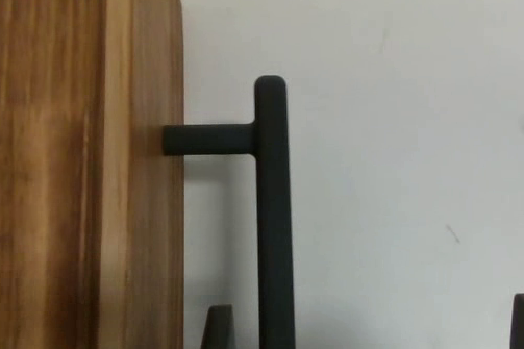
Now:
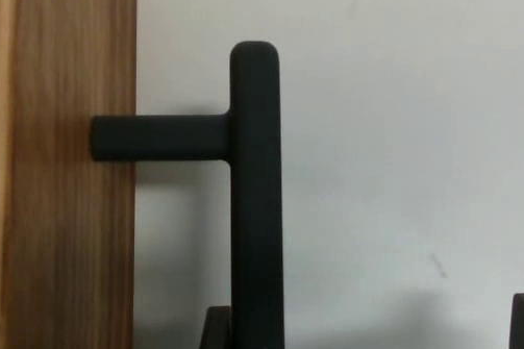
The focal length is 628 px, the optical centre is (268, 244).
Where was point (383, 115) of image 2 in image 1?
[412, 131]
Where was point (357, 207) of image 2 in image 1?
[394, 196]
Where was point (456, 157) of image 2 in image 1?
[464, 161]
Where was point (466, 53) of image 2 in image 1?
[469, 87]
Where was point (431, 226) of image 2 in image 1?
[447, 209]
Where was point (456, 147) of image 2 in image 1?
[464, 153]
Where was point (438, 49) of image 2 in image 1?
[449, 85]
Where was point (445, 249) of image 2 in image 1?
[457, 225]
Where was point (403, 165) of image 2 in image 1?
[426, 166]
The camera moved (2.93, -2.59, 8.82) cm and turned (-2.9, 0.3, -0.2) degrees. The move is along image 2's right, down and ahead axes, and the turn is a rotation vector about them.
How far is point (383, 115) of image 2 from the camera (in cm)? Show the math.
Same point in image 1: (412, 131)
Lens distortion: small
Without the rotation = (412, 131) rotated by (2.9, -0.3, 0.2) degrees = (410, 99)
Disparity in x = 410 − 383 = 27 px
Pixels from centre = 410 − 268 = 142 px
Depth = (focal length × move right − pixels from centre × move ahead) / disparity = (628 × 2.93 − 142 × 8.82) / 27 = (1840.04 − 1252.44) / 27 = 587.6 / 27 = 21.8 cm
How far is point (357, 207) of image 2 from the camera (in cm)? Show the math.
Same point in image 1: (394, 196)
Lens distortion: small
Without the rotation = (394, 196) rotated by (2.9, -0.3, 0.2) degrees = (391, 164)
Disparity in y = 164 − 207 = -43 px
Pixels from centre = 164 − 244 = -80 px
Depth = (focal length × move down − pixels from centre × move ahead) / disparity = (628 × (-2.59) − (-80) × 8.82) / (-43) = (-1626.52 − (-705.6)) / (-43) = -920.92 / (-43) = 21.4 cm
